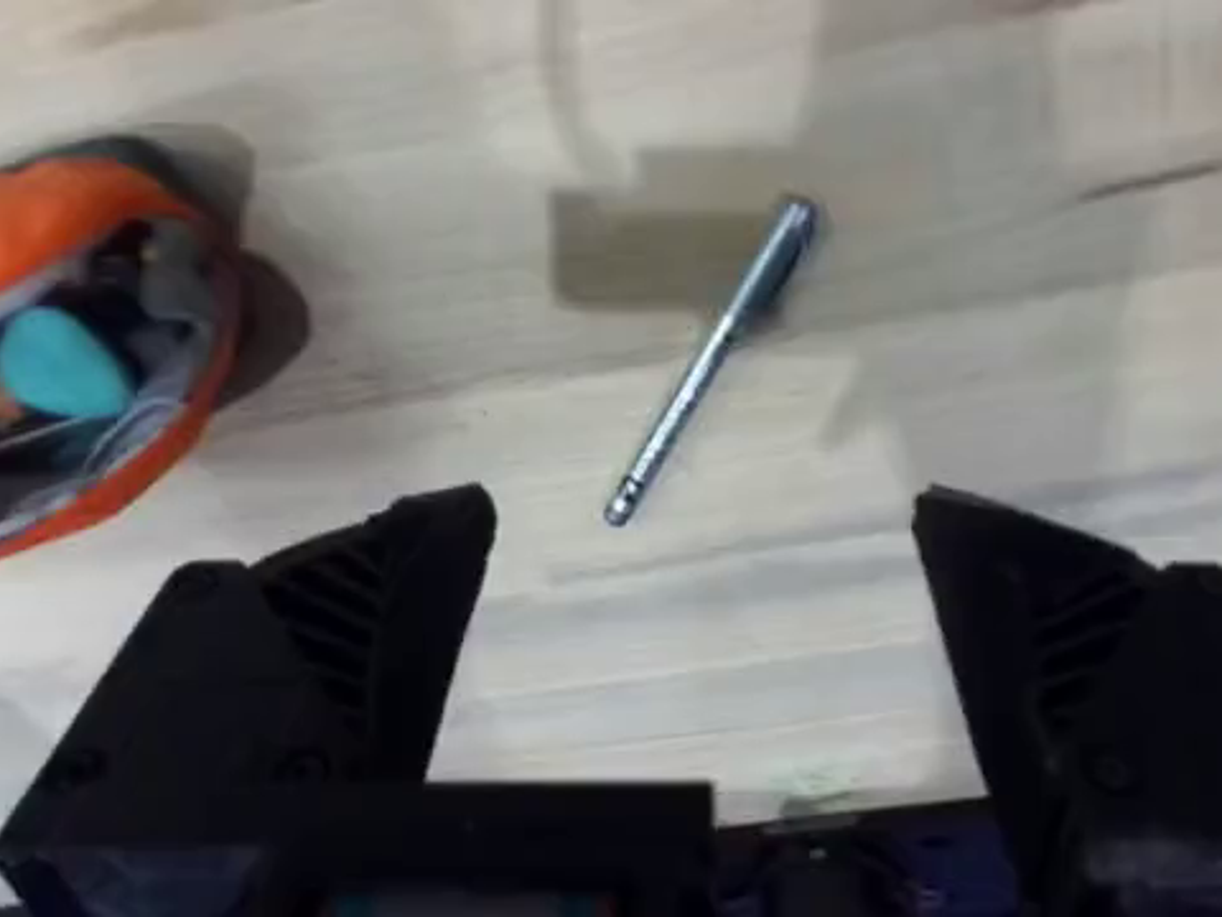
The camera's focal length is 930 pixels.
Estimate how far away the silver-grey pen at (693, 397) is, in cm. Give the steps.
Real size ≈ 14.1 cm
Edge pixels: (618, 526), (810, 202)
Size in pixels = √((810 − 618)² + (526 − 202)²) = 377 px
Depth = focal length × real size ÷ size in pixels = 930 × 14.1 ÷ 377 = 34.8 cm
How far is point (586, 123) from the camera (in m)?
0.30
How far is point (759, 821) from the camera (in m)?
0.45
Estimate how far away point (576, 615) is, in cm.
39.1
